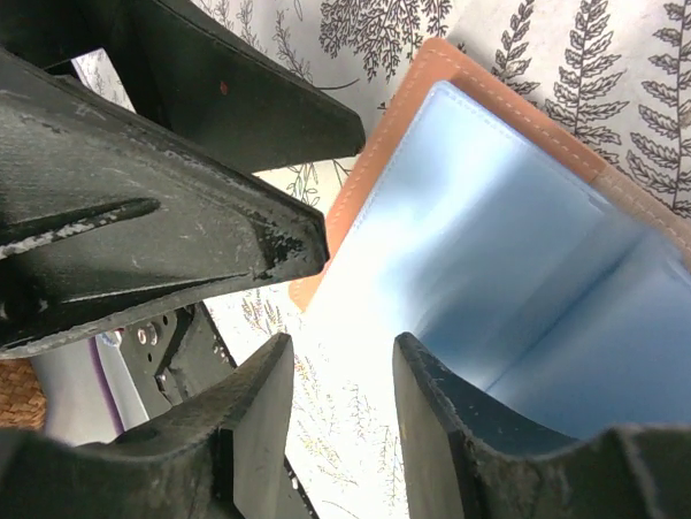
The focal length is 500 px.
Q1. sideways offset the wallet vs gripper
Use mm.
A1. right by 43 mm

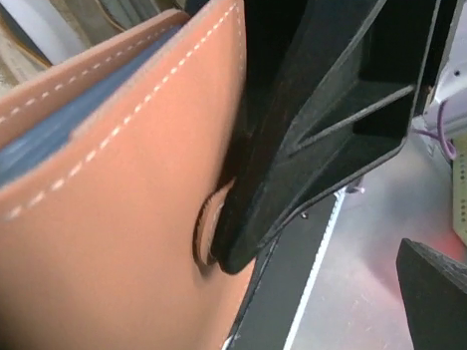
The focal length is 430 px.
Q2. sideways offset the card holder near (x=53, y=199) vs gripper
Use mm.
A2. left by 26 mm

